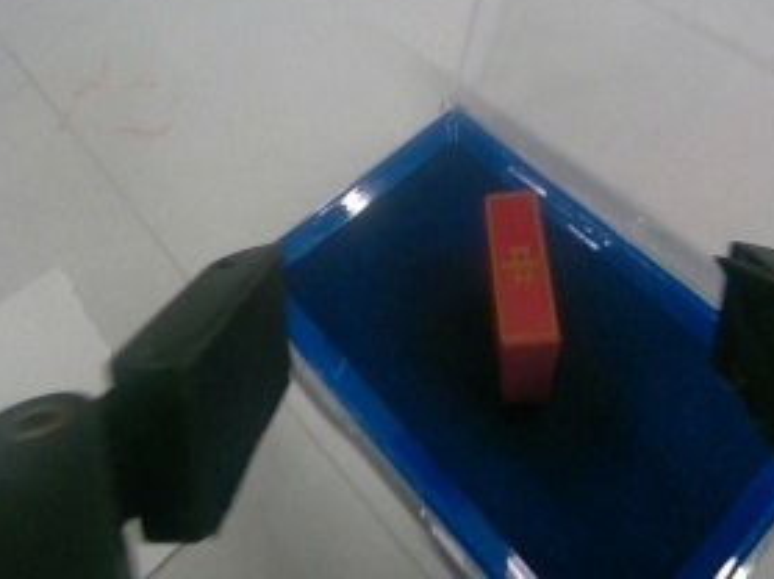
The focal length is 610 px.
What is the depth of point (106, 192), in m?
0.20
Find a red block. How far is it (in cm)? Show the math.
Location: (520, 292)
Opposite edges: (491, 299), (552, 294)
Size in pixels = sqrt((552 - 491)^2 + (299 - 294)^2) = 61 px
Real size: about 1.1 cm
Depth = focal length * real size / size in pixels = 610 * 1.1 / 61 = 11.0 cm
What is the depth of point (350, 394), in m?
0.15
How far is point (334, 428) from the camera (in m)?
0.16
